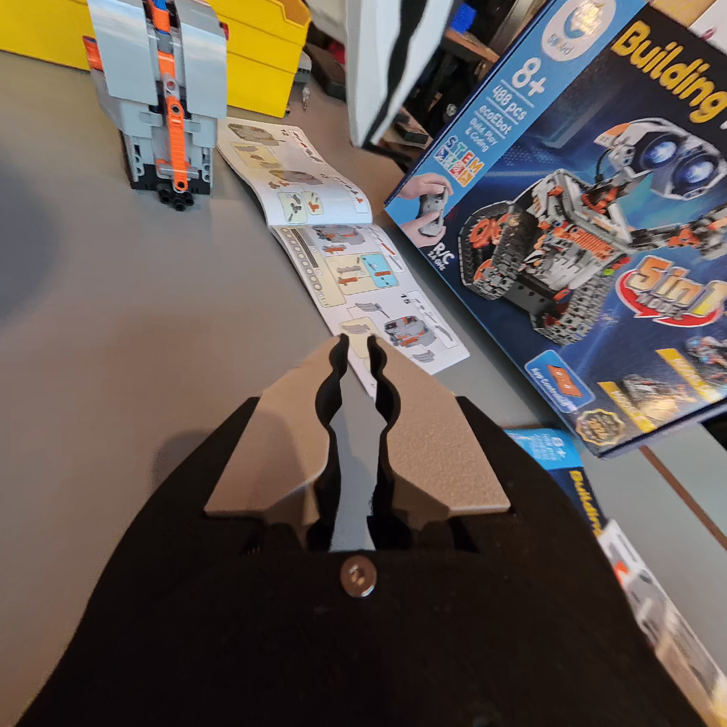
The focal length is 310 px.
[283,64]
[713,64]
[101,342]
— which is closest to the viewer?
[101,342]

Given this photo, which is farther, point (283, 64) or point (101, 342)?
point (283, 64)

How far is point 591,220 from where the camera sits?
0.240m

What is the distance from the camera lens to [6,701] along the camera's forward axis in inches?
4.06

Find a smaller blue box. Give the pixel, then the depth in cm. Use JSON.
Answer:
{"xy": [551, 456], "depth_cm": 26.1}

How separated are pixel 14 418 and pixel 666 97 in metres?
0.435

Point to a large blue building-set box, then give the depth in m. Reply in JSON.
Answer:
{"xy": [590, 236], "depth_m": 0.241}

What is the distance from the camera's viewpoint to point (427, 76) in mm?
2034

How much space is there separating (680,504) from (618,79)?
0.383m

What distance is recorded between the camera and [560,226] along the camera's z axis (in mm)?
250

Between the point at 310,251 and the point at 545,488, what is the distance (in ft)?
0.837

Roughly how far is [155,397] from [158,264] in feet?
0.335

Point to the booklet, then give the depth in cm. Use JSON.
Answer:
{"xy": [346, 267], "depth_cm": 28.3}

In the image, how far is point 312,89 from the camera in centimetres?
48.7

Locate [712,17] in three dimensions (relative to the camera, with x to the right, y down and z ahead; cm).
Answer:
(28.2, -28.0, 24.7)

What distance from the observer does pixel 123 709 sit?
0.038 m

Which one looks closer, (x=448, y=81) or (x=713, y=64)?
(x=713, y=64)

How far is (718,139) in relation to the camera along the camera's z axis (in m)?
0.202

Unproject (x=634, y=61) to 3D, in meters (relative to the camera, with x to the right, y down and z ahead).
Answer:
(0.195, -0.217, 0.220)

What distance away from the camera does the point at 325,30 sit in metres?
0.162
